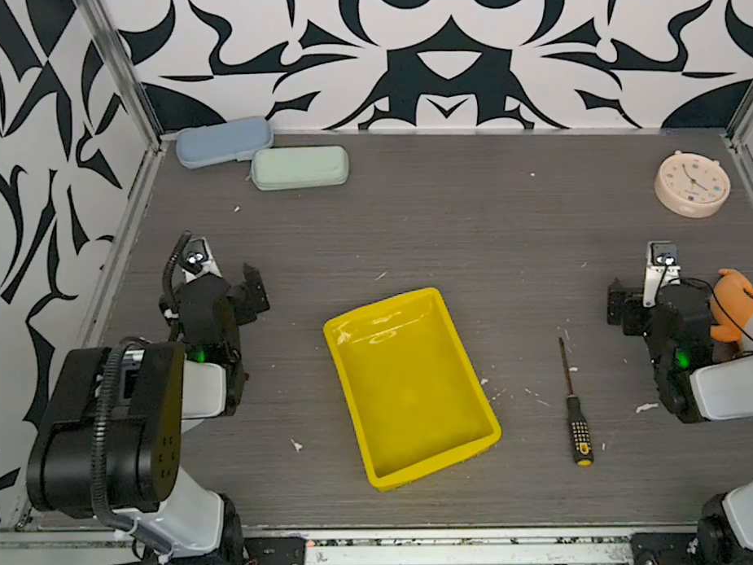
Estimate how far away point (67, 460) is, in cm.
45.2
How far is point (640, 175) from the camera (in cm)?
116.5
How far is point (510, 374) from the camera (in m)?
0.922
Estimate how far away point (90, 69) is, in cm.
106.6
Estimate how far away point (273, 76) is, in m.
1.183
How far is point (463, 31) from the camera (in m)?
1.115
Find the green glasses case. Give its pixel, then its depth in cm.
(311, 166), 114.5 cm
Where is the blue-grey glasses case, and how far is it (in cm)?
(196, 146), 118.3 cm
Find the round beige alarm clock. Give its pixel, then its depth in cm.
(688, 185), 112.4 cm
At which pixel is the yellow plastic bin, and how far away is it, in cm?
(414, 404), 91.5 cm
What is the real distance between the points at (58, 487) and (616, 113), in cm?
111.0
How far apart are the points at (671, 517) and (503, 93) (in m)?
0.768
